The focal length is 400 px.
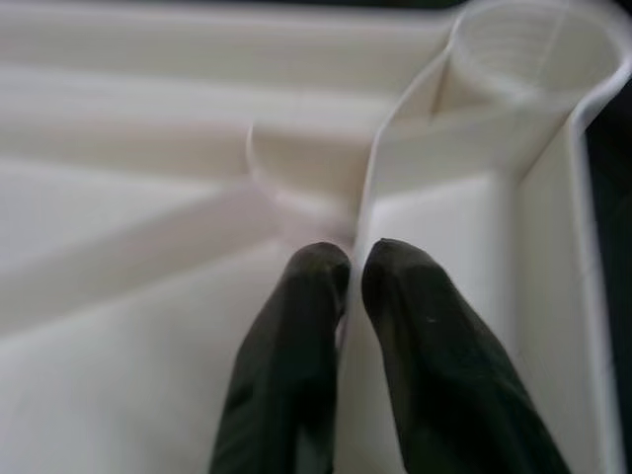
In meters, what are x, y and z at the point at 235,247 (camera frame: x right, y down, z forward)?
(-0.029, 0.004, 0.132)

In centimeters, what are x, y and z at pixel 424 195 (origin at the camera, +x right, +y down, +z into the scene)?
(3.6, -1.5, 13.9)

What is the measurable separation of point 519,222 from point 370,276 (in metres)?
0.07

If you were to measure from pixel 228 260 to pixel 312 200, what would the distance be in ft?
0.11

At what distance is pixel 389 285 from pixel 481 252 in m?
0.07

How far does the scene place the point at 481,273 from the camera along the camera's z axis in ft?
0.40

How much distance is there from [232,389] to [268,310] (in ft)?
0.05

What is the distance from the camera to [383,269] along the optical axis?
8.1 cm

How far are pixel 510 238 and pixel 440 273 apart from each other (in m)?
0.07

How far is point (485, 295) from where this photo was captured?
0.386 feet

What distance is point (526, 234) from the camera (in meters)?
0.13

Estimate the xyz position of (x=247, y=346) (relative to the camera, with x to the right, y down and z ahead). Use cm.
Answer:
(-1.3, 1.9, 6.8)

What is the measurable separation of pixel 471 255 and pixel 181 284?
95 mm

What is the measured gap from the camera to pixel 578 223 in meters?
0.11

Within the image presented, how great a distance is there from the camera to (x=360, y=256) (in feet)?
0.38

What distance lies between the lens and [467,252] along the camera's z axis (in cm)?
12.8

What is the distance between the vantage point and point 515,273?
0.12m

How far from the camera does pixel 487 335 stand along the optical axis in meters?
0.06
